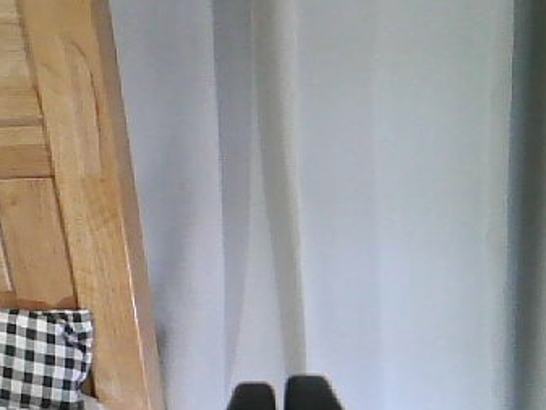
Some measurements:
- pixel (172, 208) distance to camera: 0.913 m
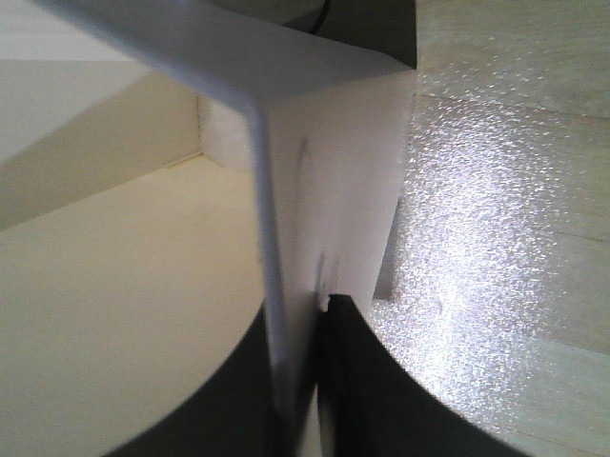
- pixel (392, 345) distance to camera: 0.628 m
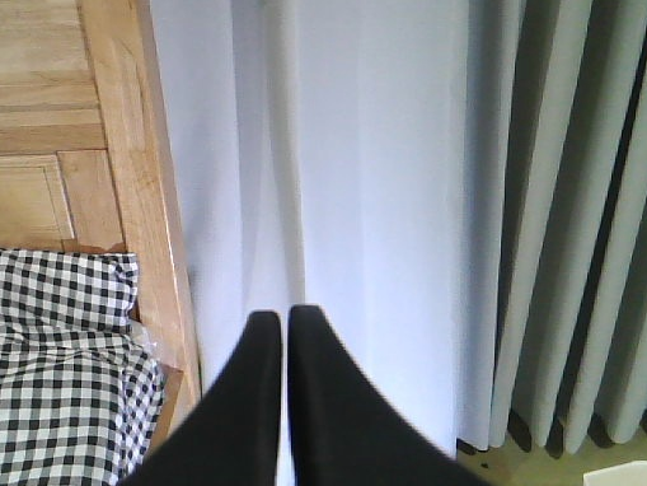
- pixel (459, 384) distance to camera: 1.173 m
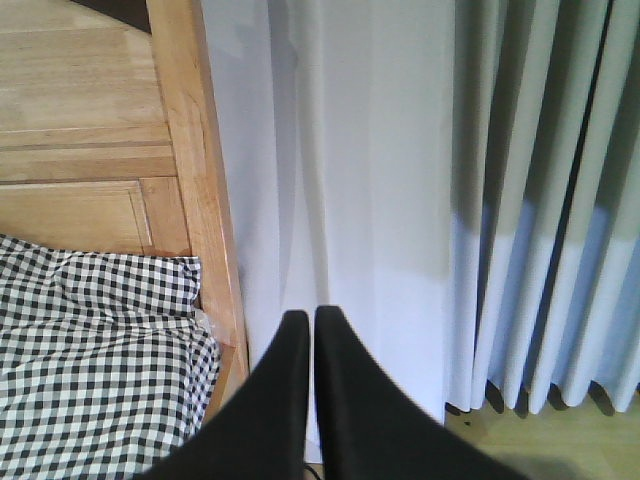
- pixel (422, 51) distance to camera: 0.809 m
